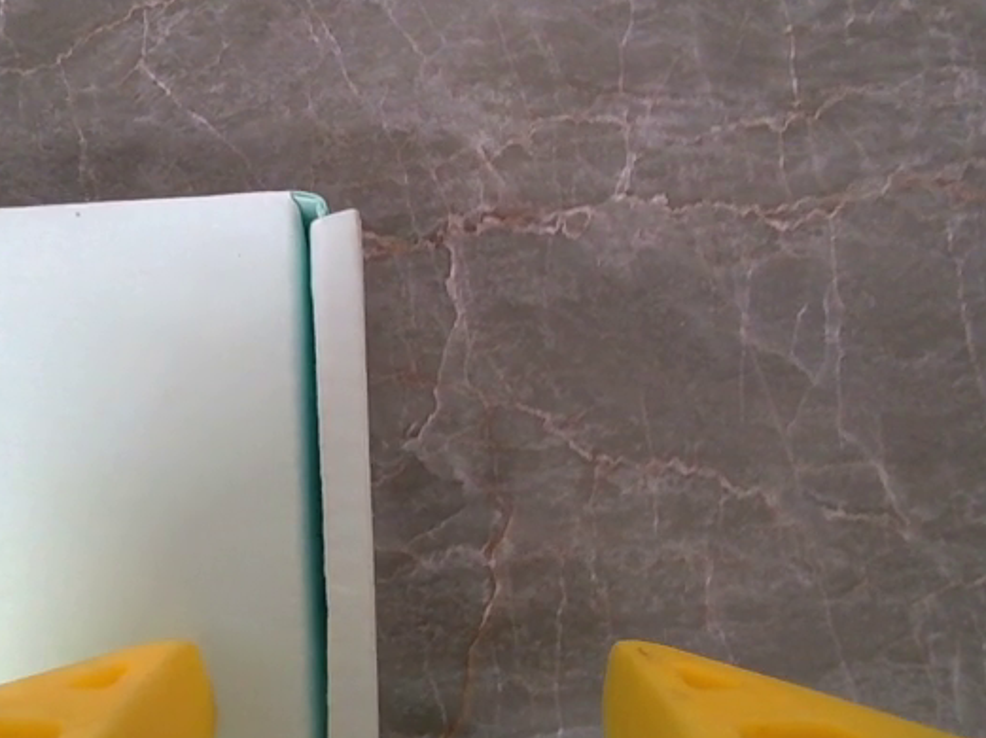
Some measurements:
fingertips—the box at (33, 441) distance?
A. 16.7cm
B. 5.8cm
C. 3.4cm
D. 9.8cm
B
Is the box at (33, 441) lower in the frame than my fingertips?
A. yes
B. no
B
